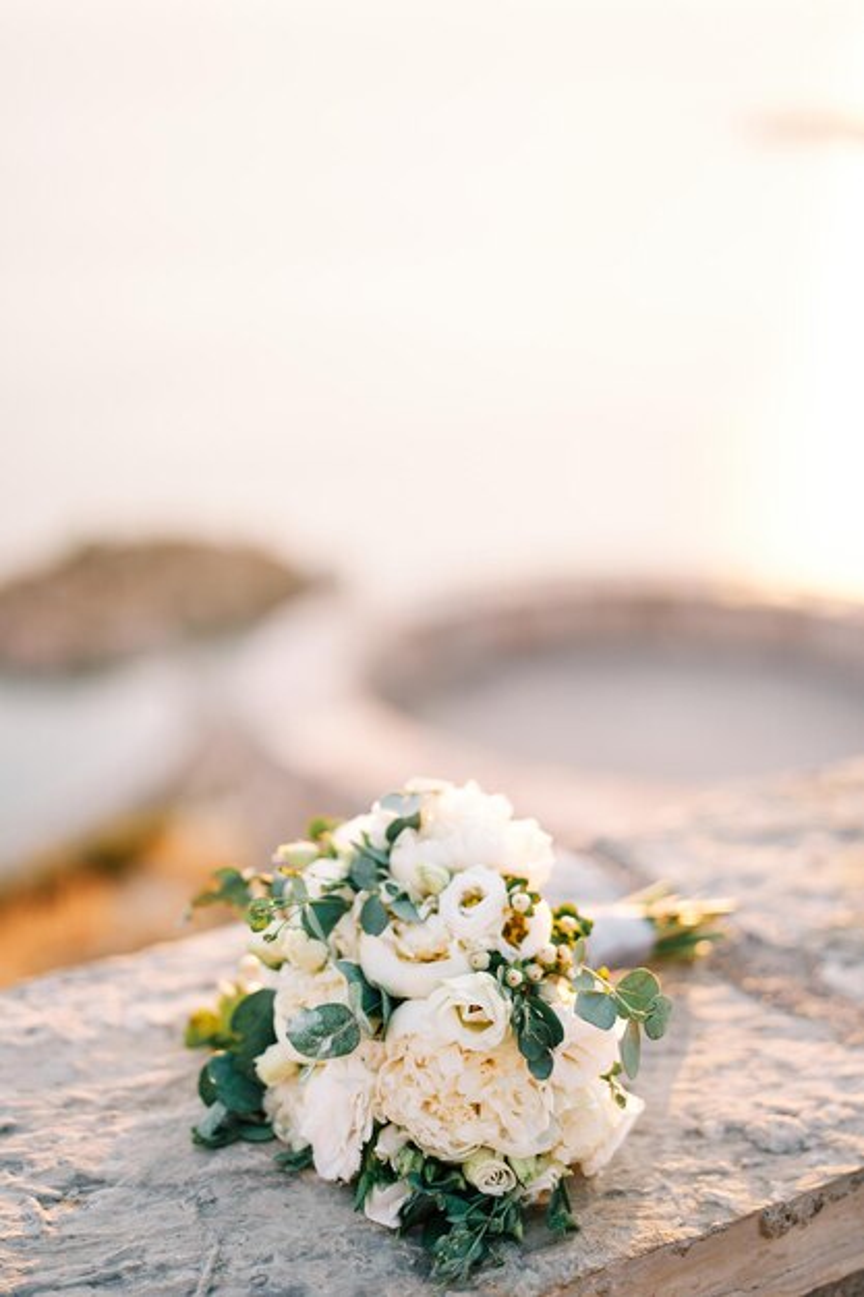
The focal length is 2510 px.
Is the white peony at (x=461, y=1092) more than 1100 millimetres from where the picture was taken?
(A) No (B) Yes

B

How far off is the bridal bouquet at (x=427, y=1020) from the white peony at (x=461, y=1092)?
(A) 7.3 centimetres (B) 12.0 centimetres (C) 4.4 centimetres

C

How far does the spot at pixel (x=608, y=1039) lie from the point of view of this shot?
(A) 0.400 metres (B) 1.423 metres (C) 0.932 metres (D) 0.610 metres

B

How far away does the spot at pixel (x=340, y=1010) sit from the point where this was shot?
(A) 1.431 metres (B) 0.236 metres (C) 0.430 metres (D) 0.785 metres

A

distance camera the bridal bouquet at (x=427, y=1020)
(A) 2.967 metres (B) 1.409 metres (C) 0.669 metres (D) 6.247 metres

B

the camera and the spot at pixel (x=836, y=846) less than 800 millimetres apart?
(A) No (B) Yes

A

